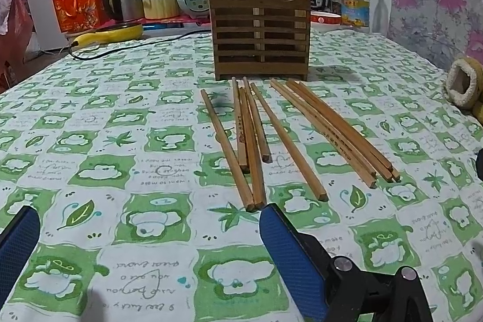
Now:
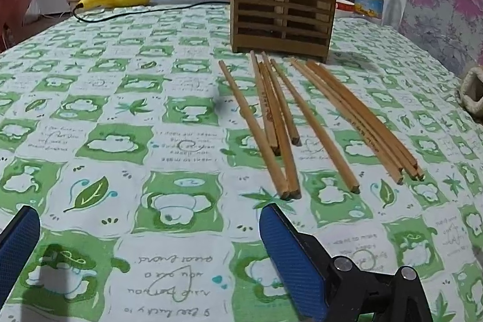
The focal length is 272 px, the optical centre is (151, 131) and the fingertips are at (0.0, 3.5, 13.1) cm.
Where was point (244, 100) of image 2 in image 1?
[220, 125]
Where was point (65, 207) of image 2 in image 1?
[58, 226]
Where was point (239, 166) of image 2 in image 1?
[209, 185]
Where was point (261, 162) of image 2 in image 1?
[231, 180]
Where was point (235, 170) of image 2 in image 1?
[206, 189]
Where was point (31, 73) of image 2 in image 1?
[31, 111]
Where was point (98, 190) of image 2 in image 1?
[86, 211]
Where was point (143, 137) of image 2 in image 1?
[126, 165]
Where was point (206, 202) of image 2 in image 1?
[176, 217]
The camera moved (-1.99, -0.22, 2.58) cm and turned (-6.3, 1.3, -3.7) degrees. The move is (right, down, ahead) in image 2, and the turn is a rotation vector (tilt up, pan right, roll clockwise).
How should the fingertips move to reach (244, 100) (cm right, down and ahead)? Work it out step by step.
Same point in image 1: (220, 125)
Lens distortion: too large to triangulate
Depth ≈ 22.3 cm
Right of the camera ≈ 8.0 cm
Down from the camera ≈ -2.7 cm
From the fingertips = (right, down, depth) - fingertips = (8.0, -2.7, 22.3) - (0.0, 3.5, 13.1) = (8.0, -6.2, 9.2) cm
Between the fingers? no
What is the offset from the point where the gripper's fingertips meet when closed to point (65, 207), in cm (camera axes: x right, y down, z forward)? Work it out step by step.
Same point in image 1: (58, 226)
Lens distortion: too large to triangulate
Depth ≈ 13.6 cm
Right of the camera ≈ -4.6 cm
Down from the camera ≈ 4.0 cm
From the fingertips = (right, down, depth) - fingertips = (-4.6, 4.0, 13.6) - (0.0, 3.5, 13.1) = (-4.6, 0.5, 0.5) cm
Between the fingers? maybe
